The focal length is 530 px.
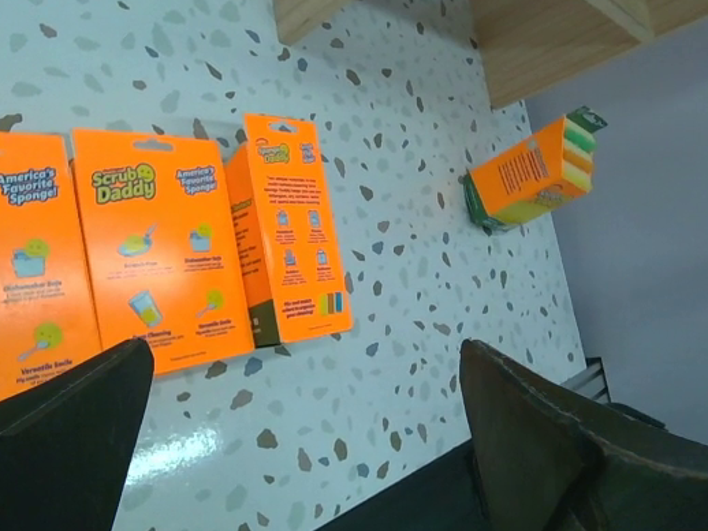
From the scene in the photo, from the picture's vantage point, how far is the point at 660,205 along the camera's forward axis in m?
0.78

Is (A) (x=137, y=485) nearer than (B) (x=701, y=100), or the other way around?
(A) (x=137, y=485)

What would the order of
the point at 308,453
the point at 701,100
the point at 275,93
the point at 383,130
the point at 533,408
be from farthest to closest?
1. the point at 701,100
2. the point at 383,130
3. the point at 275,93
4. the point at 308,453
5. the point at 533,408

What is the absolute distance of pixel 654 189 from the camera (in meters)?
0.78

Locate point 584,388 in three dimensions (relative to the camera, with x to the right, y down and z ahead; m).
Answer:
(0.341, 0.182, 0.801)

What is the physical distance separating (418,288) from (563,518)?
1.603 feet

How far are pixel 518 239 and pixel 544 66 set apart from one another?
23.5cm

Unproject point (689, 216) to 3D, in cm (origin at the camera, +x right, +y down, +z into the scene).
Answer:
(46.5, -6.8, 75.2)

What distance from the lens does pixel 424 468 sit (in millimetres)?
524

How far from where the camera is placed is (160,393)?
1.159 ft

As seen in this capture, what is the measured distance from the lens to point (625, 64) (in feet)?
2.58

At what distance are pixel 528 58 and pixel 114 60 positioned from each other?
562 mm

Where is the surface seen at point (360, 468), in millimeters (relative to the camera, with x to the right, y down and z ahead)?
(5, 178, 467)

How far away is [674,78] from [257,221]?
2.237 feet

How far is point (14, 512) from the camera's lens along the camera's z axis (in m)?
0.08

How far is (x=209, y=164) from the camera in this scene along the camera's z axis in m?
0.36

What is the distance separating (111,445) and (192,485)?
269mm

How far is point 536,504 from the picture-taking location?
9.7 centimetres

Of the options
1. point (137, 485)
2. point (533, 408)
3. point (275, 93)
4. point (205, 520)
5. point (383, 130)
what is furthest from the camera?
point (383, 130)

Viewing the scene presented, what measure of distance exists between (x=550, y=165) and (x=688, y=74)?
32.1cm

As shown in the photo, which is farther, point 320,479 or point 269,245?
point 320,479

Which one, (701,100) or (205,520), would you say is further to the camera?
(701,100)

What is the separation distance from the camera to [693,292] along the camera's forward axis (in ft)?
2.49
